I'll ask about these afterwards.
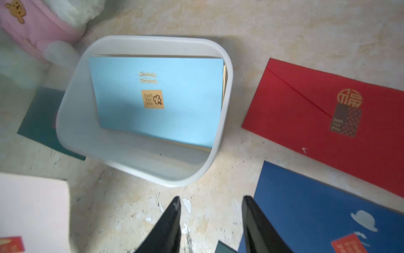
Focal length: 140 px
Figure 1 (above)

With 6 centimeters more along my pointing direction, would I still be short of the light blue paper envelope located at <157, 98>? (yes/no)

Yes

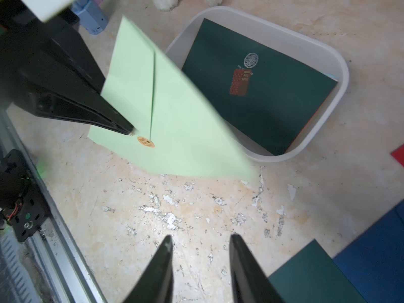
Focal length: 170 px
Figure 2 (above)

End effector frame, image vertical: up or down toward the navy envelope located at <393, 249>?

Down

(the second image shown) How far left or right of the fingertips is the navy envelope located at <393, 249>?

Right by 22.2 centimeters

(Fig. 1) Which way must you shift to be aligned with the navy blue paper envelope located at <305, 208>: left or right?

Right

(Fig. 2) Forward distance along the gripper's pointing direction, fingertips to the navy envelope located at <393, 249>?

Roughly 6.2 centimeters

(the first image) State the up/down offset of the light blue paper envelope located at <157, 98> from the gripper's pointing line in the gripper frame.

Up by 2.6 centimeters

